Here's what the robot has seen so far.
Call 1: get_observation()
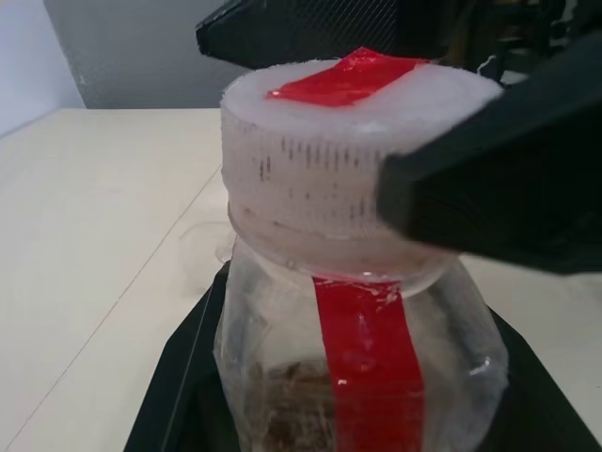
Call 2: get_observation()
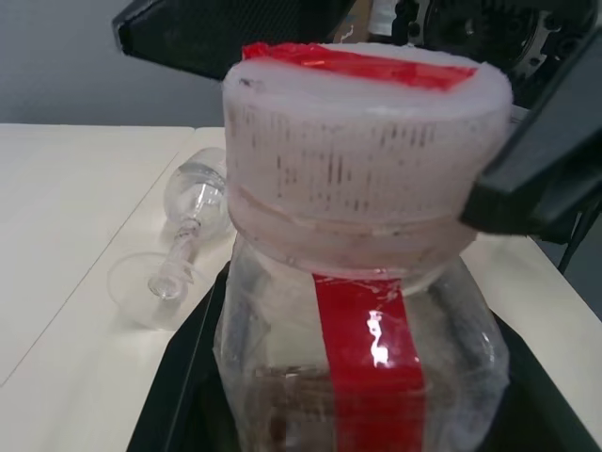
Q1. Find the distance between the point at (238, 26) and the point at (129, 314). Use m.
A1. 0.252

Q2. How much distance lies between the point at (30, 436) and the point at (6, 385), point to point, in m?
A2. 0.046

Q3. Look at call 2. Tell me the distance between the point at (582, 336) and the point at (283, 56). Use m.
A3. 0.317

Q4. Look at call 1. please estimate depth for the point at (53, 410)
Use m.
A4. 0.216

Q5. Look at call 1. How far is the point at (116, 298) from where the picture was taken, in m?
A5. 0.286

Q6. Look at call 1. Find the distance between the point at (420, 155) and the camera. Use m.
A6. 0.058

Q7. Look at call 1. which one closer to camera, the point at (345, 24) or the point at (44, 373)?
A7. point at (345, 24)

